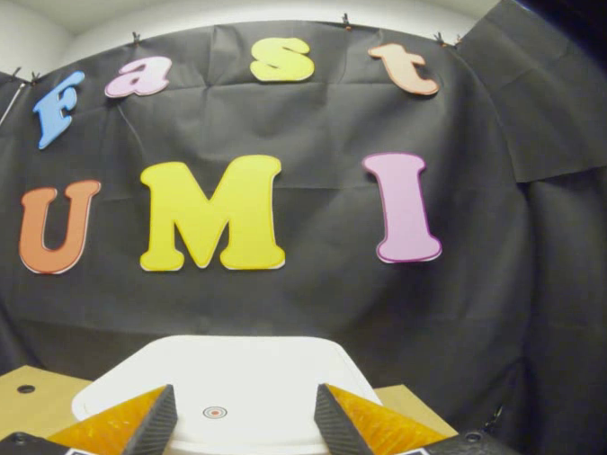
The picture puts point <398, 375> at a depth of 62.1 cm.
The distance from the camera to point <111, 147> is 64.7 cm.
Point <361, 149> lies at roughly 70.0 cm from the camera.
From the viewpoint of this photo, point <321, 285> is 62.8 cm away.
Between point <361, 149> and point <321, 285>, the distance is 39.4 cm.
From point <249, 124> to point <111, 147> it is 39.5 cm.
